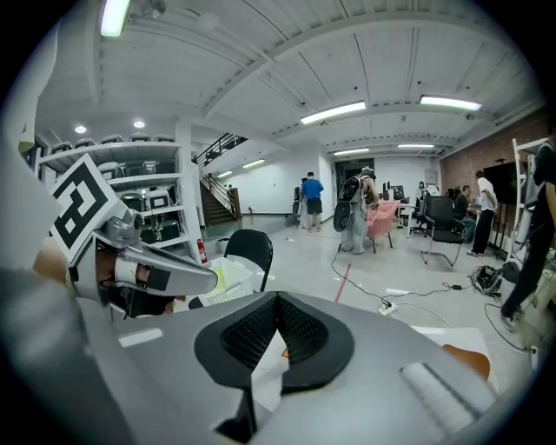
The spot at column 168, row 196 is at a depth of 1.37 m.
Between the spot at column 221, row 189 and the spot at column 261, row 129, the one closer to the camera is the spot at column 261, row 129.
Seen from the camera, the spot at column 327, row 243 lies at a depth of 2.55 m.
Measured in 3D, the distance from the spot at column 168, row 196 to the spot at column 261, row 129 is 2.89 m.
Between the spot at column 327, row 243 and the spot at column 271, row 190, the distance is 3.44 m.
The spot at column 197, row 149 is at a depth of 5.70 m.
